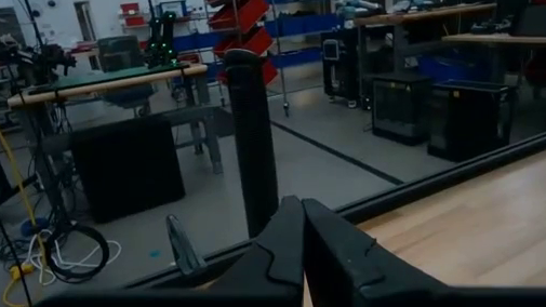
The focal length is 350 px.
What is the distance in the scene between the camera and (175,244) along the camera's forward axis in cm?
36.2

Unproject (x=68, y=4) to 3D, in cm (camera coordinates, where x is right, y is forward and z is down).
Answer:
(-226.8, 382.3, -165.1)

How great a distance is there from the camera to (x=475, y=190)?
465 millimetres

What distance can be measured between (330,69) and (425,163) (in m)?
1.938

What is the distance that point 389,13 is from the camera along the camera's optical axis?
3465 millimetres

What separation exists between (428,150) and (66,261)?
248.7cm

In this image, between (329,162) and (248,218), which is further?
(329,162)

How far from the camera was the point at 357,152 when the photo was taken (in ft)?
9.258

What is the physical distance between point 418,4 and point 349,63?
0.871 meters

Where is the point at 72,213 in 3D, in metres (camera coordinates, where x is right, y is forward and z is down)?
(-1.289, 2.231, 0.387)

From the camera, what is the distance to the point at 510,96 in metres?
2.089

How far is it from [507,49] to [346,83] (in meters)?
1.605

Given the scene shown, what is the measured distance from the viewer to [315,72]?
4.823 meters

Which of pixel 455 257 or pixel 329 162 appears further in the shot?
pixel 329 162

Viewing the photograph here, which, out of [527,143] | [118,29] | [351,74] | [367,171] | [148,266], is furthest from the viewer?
[118,29]

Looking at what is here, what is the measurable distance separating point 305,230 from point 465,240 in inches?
14.05

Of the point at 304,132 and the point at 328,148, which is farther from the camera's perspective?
the point at 304,132

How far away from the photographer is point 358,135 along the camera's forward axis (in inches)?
126.22

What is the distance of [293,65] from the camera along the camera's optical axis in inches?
181.62

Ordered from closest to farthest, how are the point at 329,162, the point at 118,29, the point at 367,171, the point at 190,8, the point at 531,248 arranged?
1. the point at 531,248
2. the point at 367,171
3. the point at 329,162
4. the point at 118,29
5. the point at 190,8

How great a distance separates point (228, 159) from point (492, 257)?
8.772ft

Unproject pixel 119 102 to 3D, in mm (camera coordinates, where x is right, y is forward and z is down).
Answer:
(-1497, 3389, -501)

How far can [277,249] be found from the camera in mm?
72
